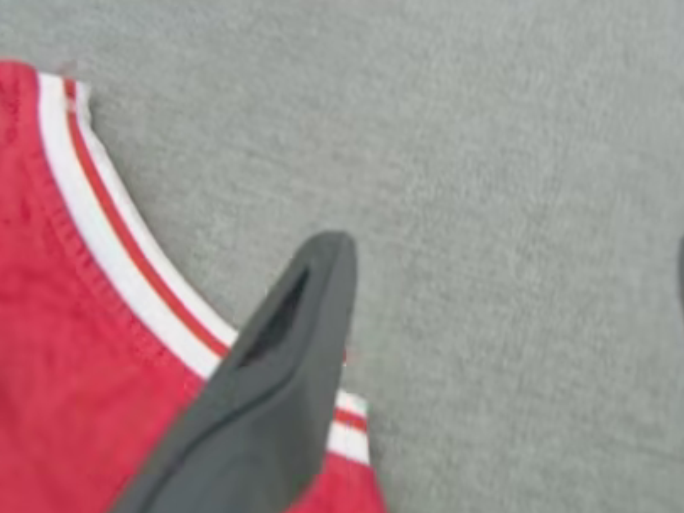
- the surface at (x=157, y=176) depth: 265 mm
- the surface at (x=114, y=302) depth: 237 mm
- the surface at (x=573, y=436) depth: 219 mm
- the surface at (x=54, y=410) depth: 223 mm
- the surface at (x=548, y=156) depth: 268 mm
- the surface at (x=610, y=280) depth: 243 mm
